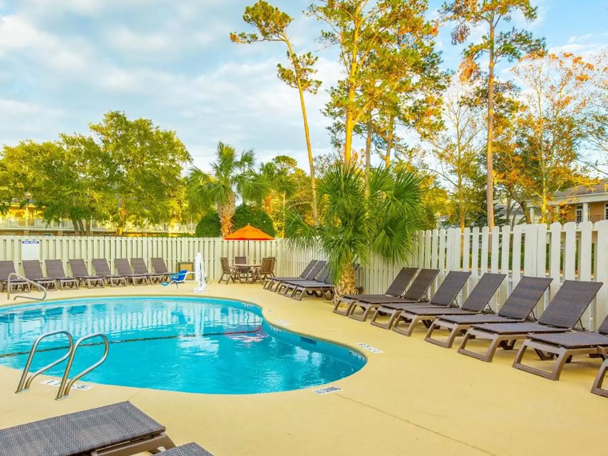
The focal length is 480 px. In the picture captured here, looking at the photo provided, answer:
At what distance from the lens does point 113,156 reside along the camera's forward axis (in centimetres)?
2573

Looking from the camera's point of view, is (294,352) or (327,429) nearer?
(327,429)

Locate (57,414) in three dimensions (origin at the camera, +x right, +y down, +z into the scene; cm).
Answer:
(-193, 146, 353)

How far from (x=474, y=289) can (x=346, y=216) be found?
287cm

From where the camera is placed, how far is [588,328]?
6868 mm

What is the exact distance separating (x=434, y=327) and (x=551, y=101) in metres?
16.9

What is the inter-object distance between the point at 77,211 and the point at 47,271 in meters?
15.4

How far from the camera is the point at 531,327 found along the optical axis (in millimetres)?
6331

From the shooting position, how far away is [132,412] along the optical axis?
2.79m

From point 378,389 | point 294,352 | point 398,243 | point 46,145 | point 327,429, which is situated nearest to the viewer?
point 327,429

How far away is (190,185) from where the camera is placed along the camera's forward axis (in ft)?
69.3

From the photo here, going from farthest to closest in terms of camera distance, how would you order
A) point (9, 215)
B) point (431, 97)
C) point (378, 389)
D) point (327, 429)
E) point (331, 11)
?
point (9, 215)
point (431, 97)
point (331, 11)
point (378, 389)
point (327, 429)

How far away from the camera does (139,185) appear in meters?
25.9

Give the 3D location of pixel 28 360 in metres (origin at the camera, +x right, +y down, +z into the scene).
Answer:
(-2.49, 1.19, 4.06)

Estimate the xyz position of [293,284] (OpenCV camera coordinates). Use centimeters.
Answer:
(-31, 144, 1215)

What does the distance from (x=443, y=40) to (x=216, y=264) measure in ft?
41.6

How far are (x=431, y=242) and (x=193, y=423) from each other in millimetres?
7050

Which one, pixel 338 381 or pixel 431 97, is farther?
pixel 431 97

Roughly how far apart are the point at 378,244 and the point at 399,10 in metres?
9.23

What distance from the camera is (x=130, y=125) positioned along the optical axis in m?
25.8

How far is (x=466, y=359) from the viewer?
5976 millimetres

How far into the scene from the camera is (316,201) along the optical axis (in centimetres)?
1663

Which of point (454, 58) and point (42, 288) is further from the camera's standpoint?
point (454, 58)
